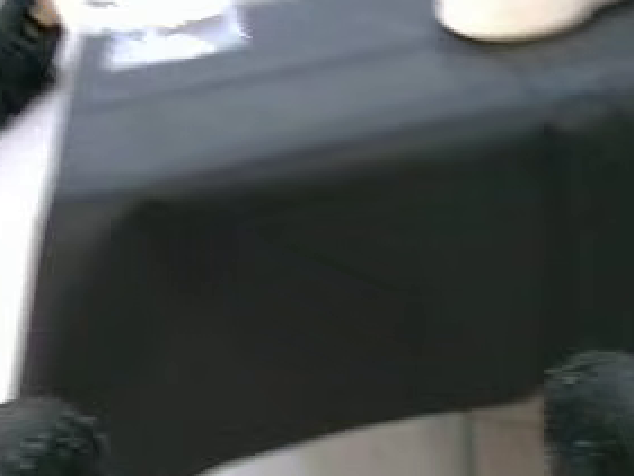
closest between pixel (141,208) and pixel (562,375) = pixel (562,375)
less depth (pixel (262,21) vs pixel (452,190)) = pixel (452,190)
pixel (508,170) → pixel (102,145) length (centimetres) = 13
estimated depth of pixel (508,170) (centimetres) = 27
